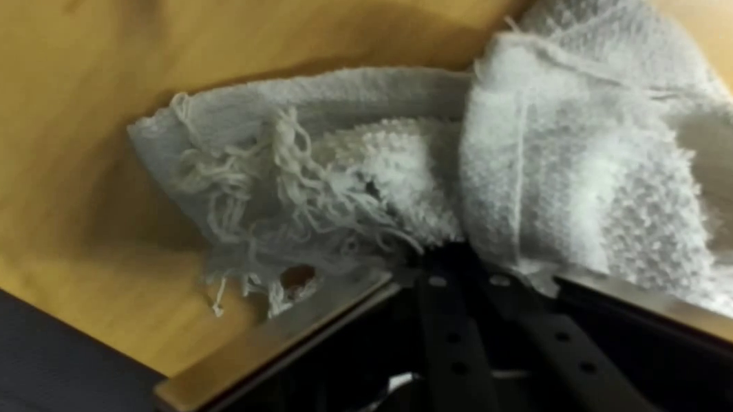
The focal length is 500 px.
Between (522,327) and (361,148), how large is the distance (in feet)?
0.207

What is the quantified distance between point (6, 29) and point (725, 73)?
8.40 inches

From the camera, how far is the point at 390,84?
5.79 inches

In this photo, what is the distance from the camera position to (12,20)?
0.473 feet

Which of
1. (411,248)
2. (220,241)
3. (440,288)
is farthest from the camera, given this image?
(220,241)

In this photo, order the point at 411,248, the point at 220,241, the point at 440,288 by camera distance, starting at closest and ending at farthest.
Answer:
the point at 440,288, the point at 411,248, the point at 220,241

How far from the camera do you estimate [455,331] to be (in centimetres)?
10.3

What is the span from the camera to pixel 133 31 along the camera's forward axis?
146 millimetres

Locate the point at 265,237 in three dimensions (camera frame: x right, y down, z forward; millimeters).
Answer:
(-33, 10, 161)

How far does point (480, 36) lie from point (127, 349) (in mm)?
185

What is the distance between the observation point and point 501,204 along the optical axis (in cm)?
13.2

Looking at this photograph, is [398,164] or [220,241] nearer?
[398,164]

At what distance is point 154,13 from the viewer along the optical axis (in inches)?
5.67

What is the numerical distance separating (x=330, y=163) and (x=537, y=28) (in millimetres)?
68

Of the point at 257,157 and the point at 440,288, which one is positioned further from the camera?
the point at 257,157

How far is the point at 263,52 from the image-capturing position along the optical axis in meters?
0.150

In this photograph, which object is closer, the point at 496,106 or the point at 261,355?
the point at 261,355

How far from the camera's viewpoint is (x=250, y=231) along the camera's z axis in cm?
16.4

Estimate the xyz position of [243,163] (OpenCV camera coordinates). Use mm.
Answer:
(-38, -13, 157)

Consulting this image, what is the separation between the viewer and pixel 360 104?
0.149 m

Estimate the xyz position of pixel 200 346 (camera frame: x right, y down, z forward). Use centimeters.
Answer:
(-7.0, 5.9, 21.1)

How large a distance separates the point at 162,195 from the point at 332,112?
6.9cm
